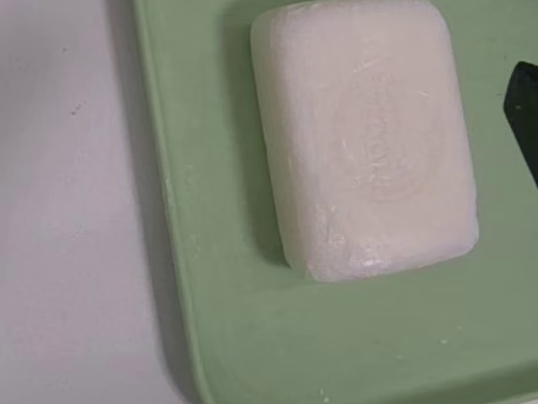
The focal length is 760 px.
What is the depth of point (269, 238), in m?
0.250
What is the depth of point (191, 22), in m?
0.253
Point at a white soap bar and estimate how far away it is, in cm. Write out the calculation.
Location: (364, 132)
Edge pixels: (266, 151), (463, 119)
Apparent size = sqrt((463 - 266)**2 + (151 - 119)**2) = 200 px
Physical size ~ 6.3 cm
Depth = focal length * physical size / apparent size = 760 * 6.3 / 200 = 23.9 cm
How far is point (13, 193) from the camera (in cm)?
23.9
